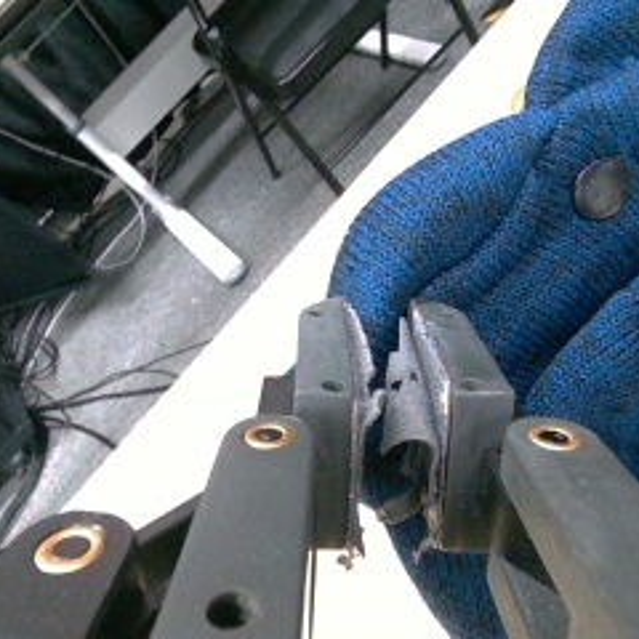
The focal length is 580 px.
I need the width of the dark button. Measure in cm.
1.1 centimeters
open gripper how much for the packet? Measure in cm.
There isn't a packet in this view.
